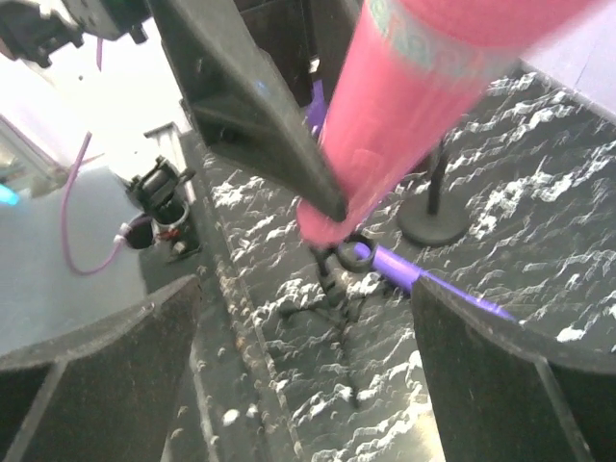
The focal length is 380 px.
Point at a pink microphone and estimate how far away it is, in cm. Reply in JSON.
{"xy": [424, 58], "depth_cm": 6.9}
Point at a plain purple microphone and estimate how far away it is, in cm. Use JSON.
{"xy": [398, 269], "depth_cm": 52.2}
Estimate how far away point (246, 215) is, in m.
0.680
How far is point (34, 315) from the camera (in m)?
0.638
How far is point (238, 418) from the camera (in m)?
0.478
